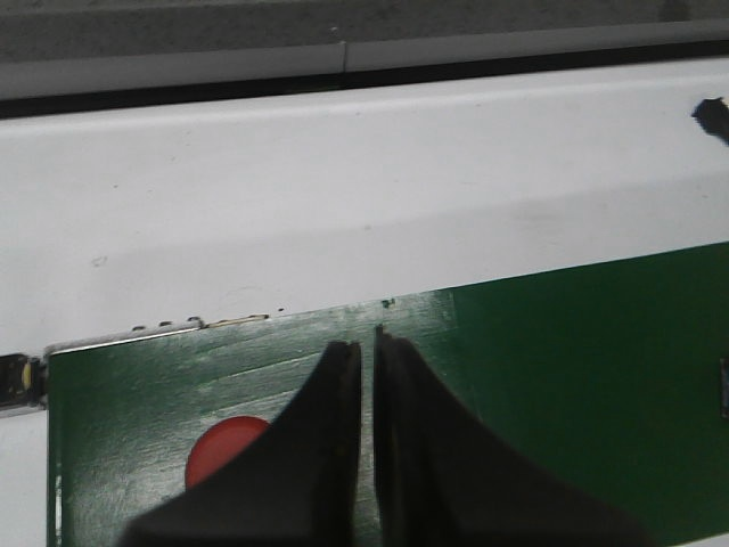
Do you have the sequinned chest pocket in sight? no
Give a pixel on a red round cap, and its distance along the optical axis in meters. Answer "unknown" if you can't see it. x=222, y=448, 0.264 meters
